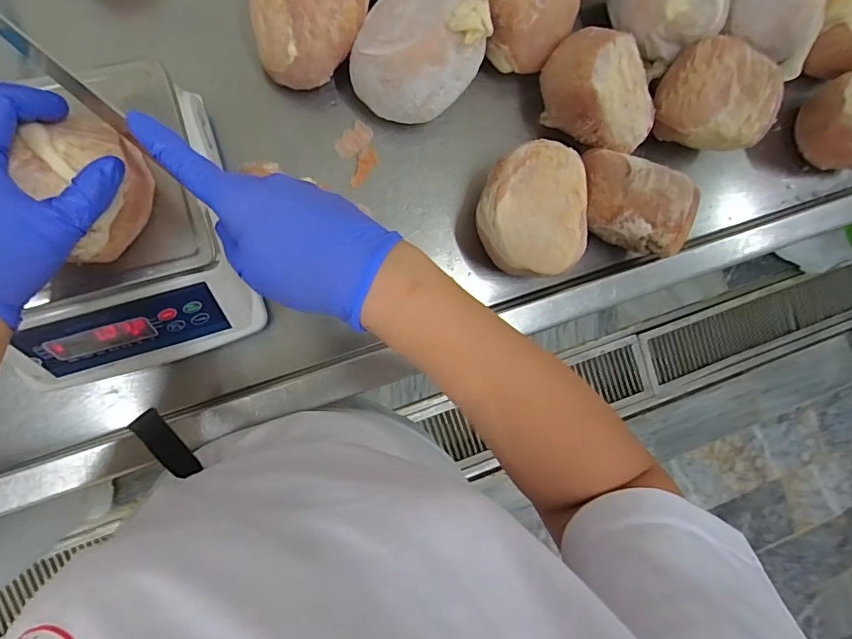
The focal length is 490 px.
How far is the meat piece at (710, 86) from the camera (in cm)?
56.9
